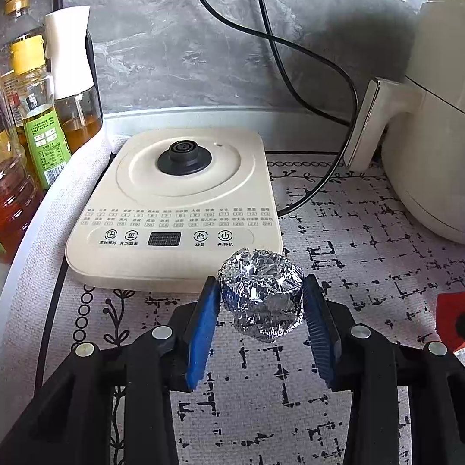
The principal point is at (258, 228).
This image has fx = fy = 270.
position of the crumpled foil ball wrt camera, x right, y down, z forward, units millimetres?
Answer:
(1, 34, 105)
